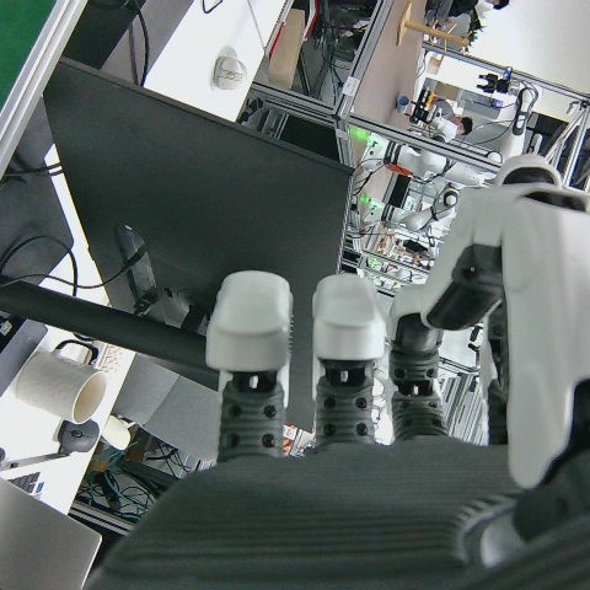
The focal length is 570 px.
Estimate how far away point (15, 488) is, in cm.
78.6
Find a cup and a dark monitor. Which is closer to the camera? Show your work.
Cup: at (63, 386), depth ≈ 81.6 cm
Dark monitor: at (219, 199), depth ≈ 54.8 cm
Depths: 54.8 < 81.6
Answer: dark monitor
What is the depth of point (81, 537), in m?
0.756
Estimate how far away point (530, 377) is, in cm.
11.2
